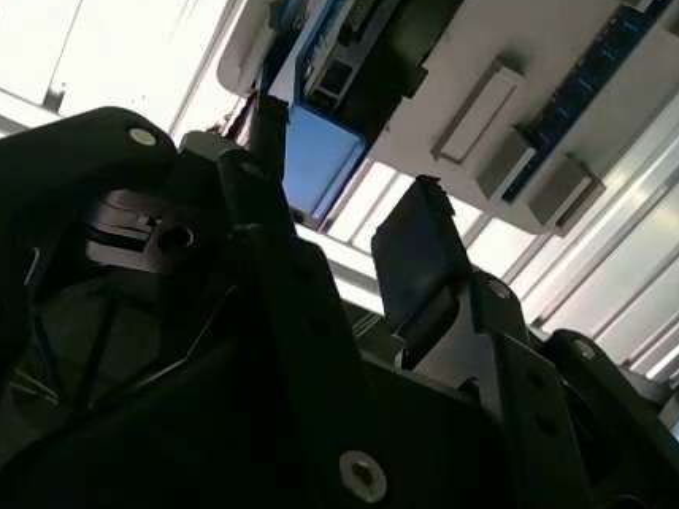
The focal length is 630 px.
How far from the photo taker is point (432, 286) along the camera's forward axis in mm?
133

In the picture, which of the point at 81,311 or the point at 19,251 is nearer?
the point at 19,251

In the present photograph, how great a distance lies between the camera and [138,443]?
0.068 metres

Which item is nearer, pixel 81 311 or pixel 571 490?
pixel 571 490

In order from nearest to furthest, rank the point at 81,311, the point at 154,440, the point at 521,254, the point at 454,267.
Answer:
the point at 154,440 → the point at 454,267 → the point at 521,254 → the point at 81,311

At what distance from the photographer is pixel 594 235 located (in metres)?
0.381

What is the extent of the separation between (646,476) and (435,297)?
0.156ft

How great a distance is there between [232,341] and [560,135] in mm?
259

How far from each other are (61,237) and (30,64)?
0.249m

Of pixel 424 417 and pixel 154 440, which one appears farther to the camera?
pixel 424 417

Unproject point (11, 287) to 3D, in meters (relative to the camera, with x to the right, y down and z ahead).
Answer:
(-0.037, 0.004, 0.069)

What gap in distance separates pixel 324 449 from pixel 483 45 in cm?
27.0

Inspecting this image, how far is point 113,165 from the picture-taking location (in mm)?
97

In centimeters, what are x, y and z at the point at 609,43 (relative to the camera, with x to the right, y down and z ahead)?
(12.6, -9.9, 29.3)

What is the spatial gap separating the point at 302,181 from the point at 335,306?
0.080 metres

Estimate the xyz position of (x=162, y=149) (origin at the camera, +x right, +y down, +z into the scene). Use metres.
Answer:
(-0.031, -0.018, 0.107)

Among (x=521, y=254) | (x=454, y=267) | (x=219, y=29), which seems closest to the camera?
(x=454, y=267)

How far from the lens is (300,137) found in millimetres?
157

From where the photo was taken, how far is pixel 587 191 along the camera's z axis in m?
0.331

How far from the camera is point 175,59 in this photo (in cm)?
30.1

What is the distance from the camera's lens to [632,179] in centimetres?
36.1

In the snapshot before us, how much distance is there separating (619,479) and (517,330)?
29 mm

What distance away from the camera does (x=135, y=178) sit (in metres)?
0.102
